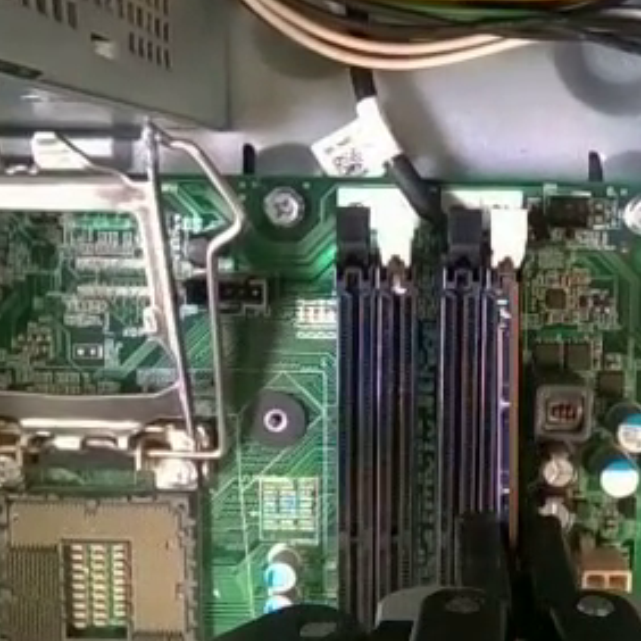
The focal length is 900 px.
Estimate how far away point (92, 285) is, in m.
0.181
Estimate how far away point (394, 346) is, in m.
0.169
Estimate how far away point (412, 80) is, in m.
0.186
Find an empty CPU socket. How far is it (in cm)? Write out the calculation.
Location: (92, 596)
Edges: (1, 588), (194, 588)
Size in pixels = 194 - 1 = 193 px
Physical size: about 4.1 cm
Depth = focal length * physical size / size in pixels = 900 * 4.1 / 193 = 19.1 cm
